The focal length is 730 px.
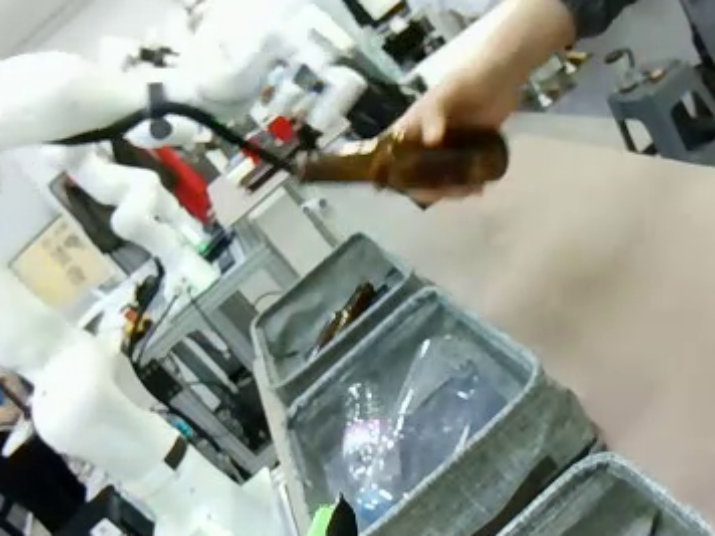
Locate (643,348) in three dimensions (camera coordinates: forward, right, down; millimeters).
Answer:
(583, 241, 67)

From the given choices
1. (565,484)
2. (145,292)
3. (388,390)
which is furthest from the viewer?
(145,292)

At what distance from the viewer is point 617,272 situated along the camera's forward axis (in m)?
0.697

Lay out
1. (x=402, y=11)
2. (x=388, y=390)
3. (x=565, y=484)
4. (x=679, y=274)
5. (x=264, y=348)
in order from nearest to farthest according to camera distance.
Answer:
(x=565, y=484) < (x=679, y=274) < (x=388, y=390) < (x=264, y=348) < (x=402, y=11)

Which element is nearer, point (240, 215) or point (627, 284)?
point (627, 284)

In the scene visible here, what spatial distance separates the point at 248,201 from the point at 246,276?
0.875 ft

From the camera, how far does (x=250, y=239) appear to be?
2653 mm

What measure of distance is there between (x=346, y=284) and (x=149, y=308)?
67.37 inches

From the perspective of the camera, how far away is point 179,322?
7.774 ft

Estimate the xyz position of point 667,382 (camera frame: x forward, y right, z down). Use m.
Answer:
(0.533, 0.242, 0.089)

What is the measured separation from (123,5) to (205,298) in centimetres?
411.1

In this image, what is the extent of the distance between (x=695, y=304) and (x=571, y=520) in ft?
0.838

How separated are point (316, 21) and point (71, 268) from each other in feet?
8.672

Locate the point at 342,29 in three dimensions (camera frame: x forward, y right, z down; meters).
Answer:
(0.849, -0.021, -0.286)

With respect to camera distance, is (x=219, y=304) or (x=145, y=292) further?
(x=145, y=292)

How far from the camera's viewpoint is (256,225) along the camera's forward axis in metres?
2.747

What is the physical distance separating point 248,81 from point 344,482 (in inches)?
18.57

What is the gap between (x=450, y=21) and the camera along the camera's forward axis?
424.2 centimetres

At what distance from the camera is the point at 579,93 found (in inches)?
135.99

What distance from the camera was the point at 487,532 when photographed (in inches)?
19.97

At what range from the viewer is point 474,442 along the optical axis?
49.3cm

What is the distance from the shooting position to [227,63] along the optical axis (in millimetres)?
837
